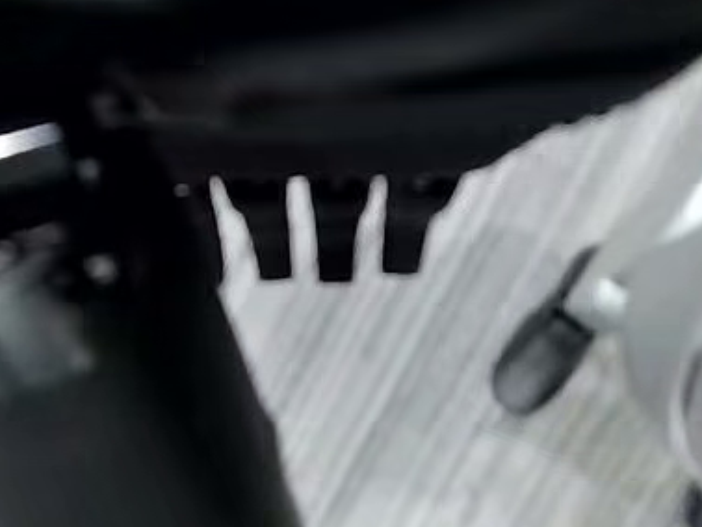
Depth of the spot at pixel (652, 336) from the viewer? 20.9 cm.
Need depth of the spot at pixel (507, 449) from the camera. 59.4 cm.
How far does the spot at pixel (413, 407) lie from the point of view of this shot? 61.1 cm.
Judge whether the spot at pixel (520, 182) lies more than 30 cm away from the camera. Yep.
